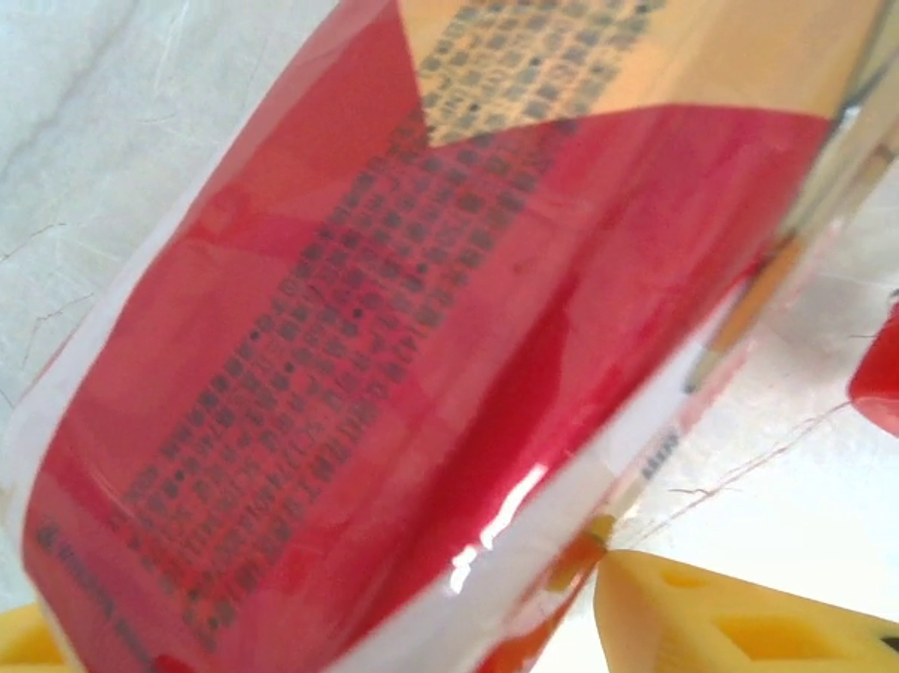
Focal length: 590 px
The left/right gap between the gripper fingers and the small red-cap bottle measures 3 in to the right.
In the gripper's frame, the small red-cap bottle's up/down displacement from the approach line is 1 in up.
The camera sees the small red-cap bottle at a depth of 3 in.
